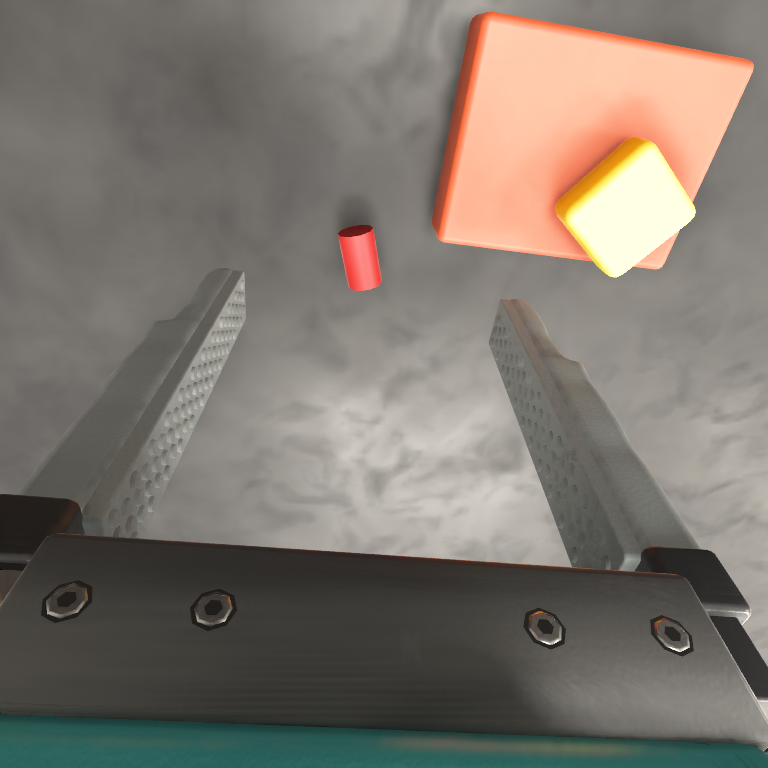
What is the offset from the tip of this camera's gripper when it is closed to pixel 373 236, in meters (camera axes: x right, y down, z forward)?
(0.000, -0.032, 0.031)

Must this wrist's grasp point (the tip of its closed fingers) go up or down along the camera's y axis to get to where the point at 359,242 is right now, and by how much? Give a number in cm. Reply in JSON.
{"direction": "up", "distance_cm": 2.9}

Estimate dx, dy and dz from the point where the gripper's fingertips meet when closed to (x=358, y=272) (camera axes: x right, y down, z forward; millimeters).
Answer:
(-6, -19, 33)

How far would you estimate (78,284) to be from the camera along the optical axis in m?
0.21

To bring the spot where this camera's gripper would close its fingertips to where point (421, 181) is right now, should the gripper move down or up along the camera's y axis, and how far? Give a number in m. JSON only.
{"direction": "up", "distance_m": 0.053}

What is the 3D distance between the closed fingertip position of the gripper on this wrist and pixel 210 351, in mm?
59

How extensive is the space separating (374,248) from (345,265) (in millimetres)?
13

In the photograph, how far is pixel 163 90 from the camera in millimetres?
174

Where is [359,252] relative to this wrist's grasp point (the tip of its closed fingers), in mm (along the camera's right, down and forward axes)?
(-5, -26, 29)

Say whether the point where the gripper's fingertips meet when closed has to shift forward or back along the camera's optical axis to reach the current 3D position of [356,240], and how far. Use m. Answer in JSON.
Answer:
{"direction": "forward", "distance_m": 0.026}

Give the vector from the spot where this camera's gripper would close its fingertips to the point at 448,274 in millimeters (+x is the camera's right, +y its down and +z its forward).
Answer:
(31, -22, 50)

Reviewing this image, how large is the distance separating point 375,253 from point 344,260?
1.3 centimetres

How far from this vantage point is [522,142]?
0.17 m

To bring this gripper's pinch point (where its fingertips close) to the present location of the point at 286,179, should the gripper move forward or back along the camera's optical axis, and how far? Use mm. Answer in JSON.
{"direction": "forward", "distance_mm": 26}

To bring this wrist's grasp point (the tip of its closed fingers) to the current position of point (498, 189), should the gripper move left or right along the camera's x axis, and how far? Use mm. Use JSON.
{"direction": "right", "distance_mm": 44}

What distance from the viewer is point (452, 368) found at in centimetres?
24.3

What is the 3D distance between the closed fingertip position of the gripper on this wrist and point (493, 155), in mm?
66

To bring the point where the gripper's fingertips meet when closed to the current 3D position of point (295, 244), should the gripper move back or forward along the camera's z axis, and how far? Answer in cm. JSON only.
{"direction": "forward", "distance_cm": 4.0}

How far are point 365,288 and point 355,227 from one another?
0.02 meters

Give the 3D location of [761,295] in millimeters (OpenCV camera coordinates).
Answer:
(170, -40, 230)
